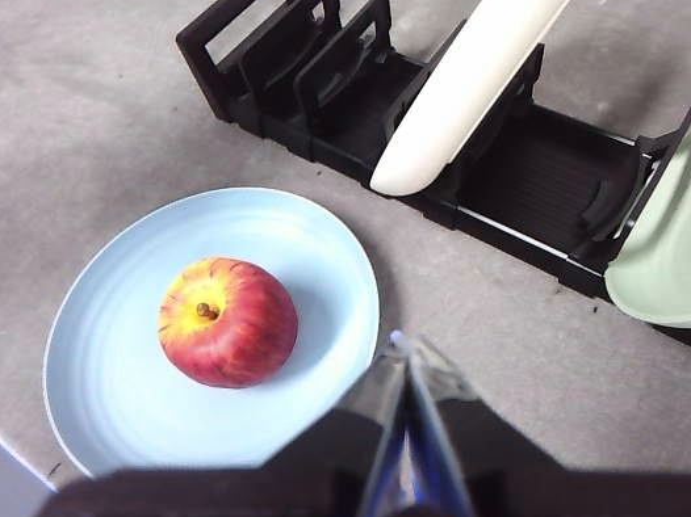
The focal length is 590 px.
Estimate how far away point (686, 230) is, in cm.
35.1
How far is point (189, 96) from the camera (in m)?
0.49
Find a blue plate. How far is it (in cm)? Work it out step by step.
Position in the image: (122, 406)
Edges: (49, 338), (377, 319)
Size in pixels = √((377 − 49)² + (338 − 319)²) = 329 px
Physical size ≈ 20.1 cm
Depth = focal length × physical size / size in pixels = 590 × 20.1 / 329 = 36.0 cm
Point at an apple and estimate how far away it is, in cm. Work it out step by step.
Position in the image: (227, 314)
Edges: (160, 308), (295, 338)
Size in pixels = √((295 − 160)² + (338 − 308)²) = 138 px
Physical size ≈ 7.2 cm
Depth = focal length × physical size / size in pixels = 590 × 7.2 / 138 = 30.8 cm
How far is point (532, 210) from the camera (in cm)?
39.6
